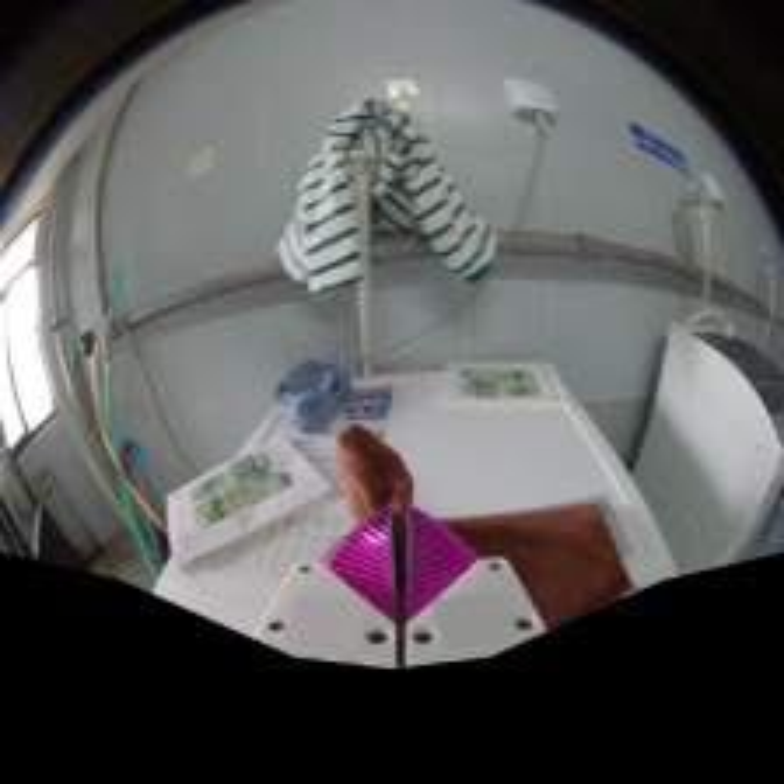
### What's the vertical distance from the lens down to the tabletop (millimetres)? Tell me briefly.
The camera is at 275 millimeters.

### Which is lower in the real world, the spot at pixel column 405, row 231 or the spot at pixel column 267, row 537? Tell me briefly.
The spot at pixel column 267, row 537 is lower.

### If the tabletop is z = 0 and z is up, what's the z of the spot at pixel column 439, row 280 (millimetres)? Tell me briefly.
Its height is 192 millimeters.

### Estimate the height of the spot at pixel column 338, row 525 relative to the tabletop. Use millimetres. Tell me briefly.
Its height is 0 millimeters.

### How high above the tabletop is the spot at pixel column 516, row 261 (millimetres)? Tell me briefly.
Its height is 226 millimeters.

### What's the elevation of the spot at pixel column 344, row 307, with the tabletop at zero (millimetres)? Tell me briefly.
Its height is 154 millimeters.

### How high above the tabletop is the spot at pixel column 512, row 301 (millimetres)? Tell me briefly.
Its height is 138 millimeters.

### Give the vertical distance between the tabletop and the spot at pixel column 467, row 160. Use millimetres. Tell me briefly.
It's 455 millimeters up.

